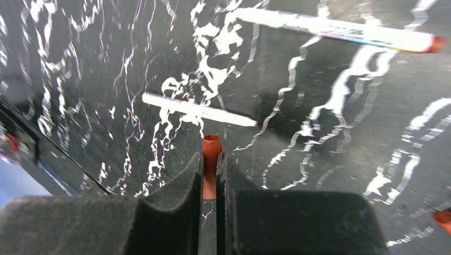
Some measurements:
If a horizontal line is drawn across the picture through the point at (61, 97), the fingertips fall below it.
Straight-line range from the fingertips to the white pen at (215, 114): 6.9 centimetres.
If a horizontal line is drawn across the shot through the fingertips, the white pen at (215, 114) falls above it.
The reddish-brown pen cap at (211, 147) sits 14.5 centimetres from the camera.
